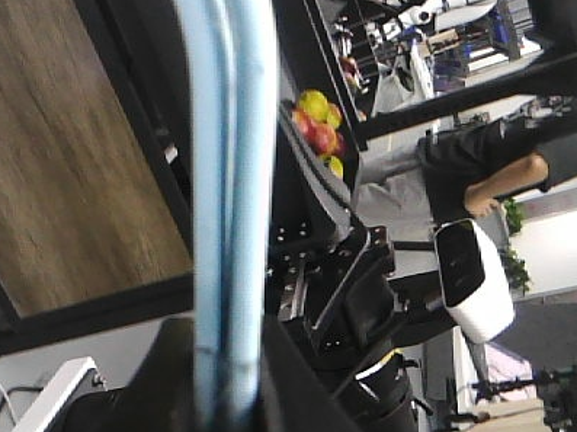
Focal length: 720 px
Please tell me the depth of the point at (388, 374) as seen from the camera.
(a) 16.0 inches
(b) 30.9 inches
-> (a)
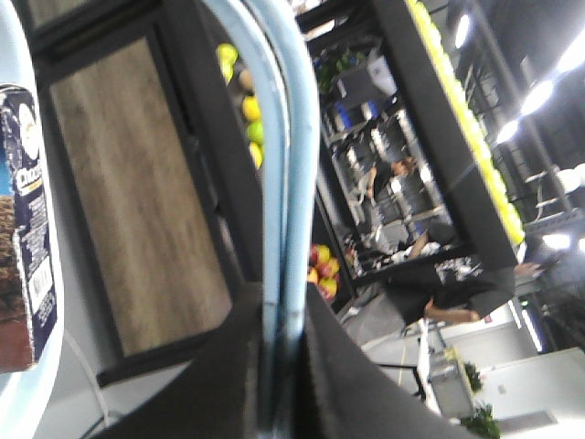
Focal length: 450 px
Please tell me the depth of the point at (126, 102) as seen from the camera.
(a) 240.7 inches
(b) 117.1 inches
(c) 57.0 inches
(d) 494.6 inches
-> (c)
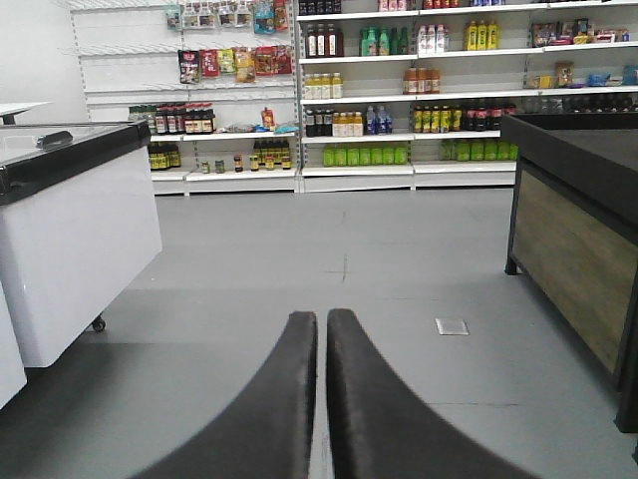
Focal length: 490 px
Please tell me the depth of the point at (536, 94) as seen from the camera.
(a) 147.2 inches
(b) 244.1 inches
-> (a)
